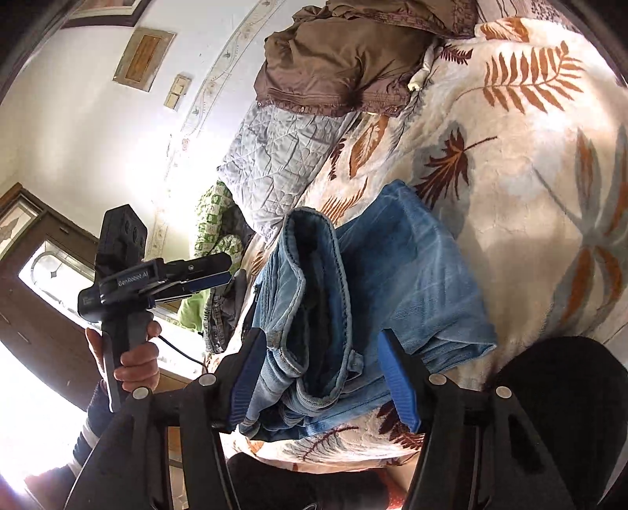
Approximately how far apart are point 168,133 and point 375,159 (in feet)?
3.48

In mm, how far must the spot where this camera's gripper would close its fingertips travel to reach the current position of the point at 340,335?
39

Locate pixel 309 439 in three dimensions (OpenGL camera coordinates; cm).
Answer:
(-1.1, -19.8, -23.0)

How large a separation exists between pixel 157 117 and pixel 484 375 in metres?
1.35

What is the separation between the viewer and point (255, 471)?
304mm

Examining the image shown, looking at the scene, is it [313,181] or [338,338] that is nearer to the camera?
[338,338]

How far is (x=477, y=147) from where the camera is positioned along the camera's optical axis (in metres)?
0.17

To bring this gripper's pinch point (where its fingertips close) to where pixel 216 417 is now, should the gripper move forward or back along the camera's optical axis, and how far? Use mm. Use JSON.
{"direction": "back", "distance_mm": 68}

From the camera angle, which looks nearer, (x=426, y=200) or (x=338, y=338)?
(x=338, y=338)

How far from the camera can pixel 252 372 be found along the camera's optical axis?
0.10 metres

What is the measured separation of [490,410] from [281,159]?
2.039ft

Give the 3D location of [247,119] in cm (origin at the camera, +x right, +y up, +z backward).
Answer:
(-22.8, 47.7, -64.1)

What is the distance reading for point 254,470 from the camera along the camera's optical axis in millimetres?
306

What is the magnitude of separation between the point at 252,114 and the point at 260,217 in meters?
0.34

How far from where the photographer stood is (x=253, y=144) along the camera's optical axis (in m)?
0.63

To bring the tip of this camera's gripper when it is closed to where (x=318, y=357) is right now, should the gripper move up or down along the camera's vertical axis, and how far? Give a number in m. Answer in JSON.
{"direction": "down", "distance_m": 0.027}

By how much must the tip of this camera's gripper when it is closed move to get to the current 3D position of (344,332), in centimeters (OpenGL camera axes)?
(1.7, -0.7, -3.2)

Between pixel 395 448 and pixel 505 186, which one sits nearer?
pixel 505 186

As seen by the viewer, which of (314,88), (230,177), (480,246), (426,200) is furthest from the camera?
(230,177)

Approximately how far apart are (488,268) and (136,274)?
0.869ft

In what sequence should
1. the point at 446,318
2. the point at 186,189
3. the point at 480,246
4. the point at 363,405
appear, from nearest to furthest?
the point at 446,318 → the point at 480,246 → the point at 363,405 → the point at 186,189

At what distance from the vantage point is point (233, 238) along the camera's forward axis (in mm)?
872

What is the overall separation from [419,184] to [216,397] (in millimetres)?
250

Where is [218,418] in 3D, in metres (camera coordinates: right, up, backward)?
(-0.031, -0.047, -0.061)

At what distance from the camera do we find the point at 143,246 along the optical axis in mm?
245

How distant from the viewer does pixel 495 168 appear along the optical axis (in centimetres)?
14.5

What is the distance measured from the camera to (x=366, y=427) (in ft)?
0.58
